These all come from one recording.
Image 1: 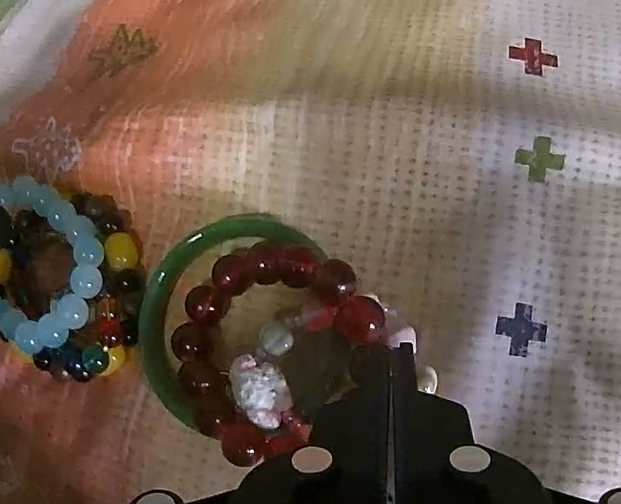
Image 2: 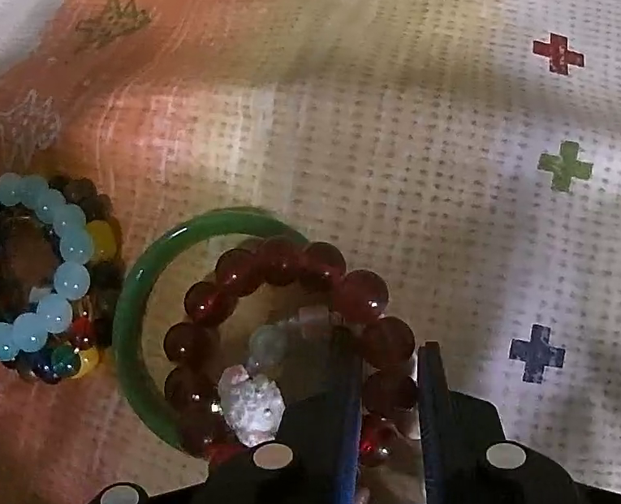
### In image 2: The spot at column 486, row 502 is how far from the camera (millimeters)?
69 millimeters

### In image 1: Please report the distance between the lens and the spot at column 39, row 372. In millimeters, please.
169 millimeters

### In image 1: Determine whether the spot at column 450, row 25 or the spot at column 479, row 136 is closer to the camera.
the spot at column 479, row 136

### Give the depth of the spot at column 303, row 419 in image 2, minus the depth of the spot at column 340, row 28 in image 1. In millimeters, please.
-101 millimeters

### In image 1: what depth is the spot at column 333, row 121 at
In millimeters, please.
163 millimeters

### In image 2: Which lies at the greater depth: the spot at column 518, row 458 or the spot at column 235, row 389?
the spot at column 235, row 389

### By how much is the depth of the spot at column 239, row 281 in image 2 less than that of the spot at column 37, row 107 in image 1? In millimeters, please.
68 millimeters

